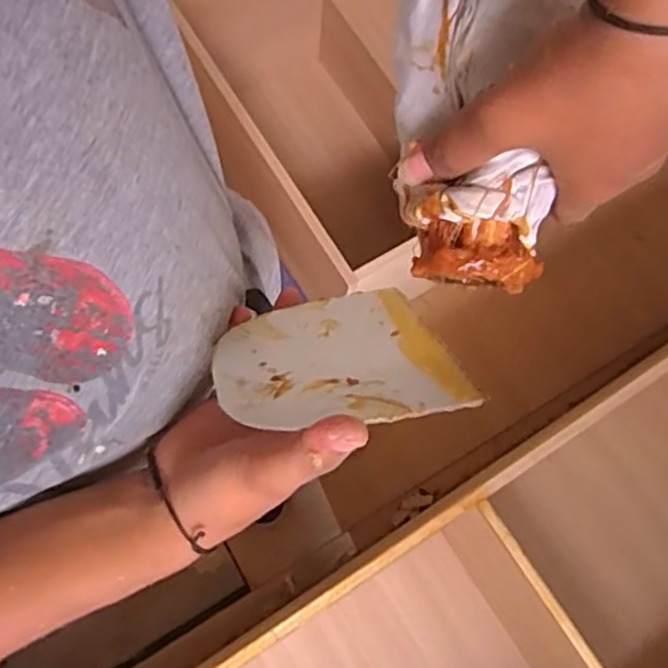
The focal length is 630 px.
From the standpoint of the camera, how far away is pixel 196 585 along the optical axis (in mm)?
1220

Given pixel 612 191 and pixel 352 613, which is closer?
pixel 612 191

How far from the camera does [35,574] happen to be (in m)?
0.31

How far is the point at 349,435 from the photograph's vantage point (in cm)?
26.2

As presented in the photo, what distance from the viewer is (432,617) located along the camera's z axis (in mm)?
1206

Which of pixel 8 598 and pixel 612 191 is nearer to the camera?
pixel 612 191

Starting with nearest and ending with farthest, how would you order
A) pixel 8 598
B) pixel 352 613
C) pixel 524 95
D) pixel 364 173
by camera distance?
pixel 524 95 → pixel 8 598 → pixel 352 613 → pixel 364 173

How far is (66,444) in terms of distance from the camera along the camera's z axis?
28.8 centimetres

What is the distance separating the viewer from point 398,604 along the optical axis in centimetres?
121.7

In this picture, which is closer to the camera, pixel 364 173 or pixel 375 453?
pixel 375 453

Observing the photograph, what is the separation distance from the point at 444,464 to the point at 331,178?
0.69 metres

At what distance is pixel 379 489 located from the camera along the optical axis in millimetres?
1303

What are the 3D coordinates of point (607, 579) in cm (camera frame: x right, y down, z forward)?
(53.6, 48.2, 123.9)

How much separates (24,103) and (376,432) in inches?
46.54

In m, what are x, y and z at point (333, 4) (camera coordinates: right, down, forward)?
(-0.001, -0.710, 1.361)

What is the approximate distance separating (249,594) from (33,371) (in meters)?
1.10

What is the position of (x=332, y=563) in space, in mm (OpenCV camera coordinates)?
(-2, 460, 1267)

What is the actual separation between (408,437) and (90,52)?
46.45 inches

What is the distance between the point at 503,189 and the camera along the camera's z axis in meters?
0.27

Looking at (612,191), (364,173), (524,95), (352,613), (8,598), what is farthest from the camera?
(364,173)

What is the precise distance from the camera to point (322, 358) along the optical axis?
13.13 inches

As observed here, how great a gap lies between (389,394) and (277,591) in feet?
3.50

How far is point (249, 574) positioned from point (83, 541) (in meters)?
1.01
